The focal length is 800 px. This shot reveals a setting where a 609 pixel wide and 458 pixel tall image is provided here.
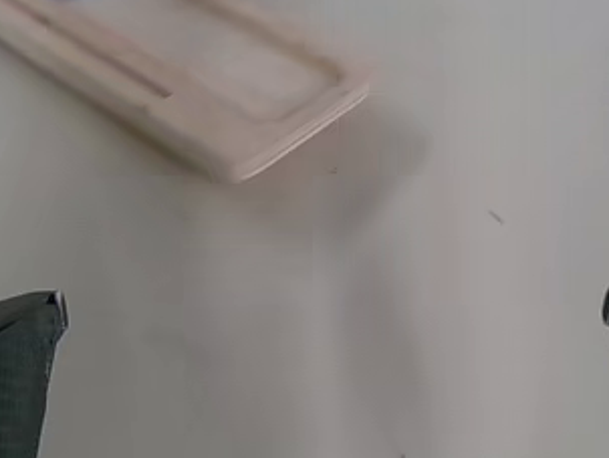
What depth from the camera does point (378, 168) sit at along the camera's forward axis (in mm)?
225

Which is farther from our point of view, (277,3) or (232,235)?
(277,3)

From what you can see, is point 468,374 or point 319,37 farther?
point 319,37

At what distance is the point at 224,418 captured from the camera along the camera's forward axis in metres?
0.172

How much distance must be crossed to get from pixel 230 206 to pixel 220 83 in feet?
0.153

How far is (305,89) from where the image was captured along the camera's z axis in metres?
0.242

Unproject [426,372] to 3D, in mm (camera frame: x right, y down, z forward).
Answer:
(28, 33, 181)

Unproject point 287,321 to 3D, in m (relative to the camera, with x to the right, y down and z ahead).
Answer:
(-0.004, 0.022, 0.190)

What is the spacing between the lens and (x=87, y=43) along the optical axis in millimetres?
242

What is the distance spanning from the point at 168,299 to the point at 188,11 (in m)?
0.115

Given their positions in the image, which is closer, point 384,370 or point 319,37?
point 384,370

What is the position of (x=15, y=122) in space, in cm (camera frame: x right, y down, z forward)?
(-8.4, -3.1, 23.1)

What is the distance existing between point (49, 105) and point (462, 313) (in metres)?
0.135

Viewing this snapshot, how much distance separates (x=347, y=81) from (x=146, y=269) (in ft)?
0.284

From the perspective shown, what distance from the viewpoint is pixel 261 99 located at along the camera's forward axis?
238mm

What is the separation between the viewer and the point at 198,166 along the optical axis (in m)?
0.223

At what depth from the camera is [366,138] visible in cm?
23.3

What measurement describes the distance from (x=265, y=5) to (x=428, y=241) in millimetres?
115

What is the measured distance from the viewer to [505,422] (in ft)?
0.567

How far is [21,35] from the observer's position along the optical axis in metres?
0.245
